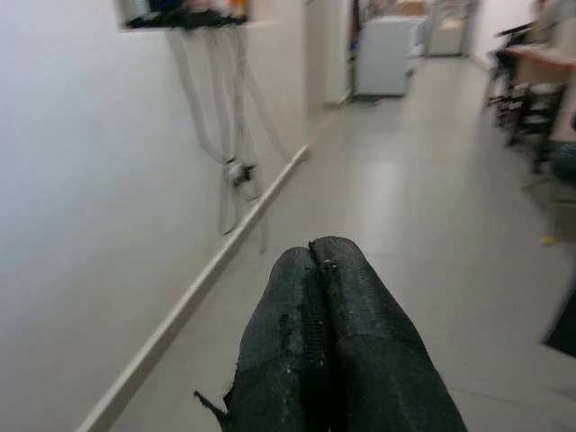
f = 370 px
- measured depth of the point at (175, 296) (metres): 1.119
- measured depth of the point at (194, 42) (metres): 1.048
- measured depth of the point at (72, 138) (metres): 0.706
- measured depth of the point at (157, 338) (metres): 1.031
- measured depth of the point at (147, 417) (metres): 0.895
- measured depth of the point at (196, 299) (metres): 1.210
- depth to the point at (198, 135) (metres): 1.132
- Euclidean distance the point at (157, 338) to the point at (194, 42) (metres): 0.848
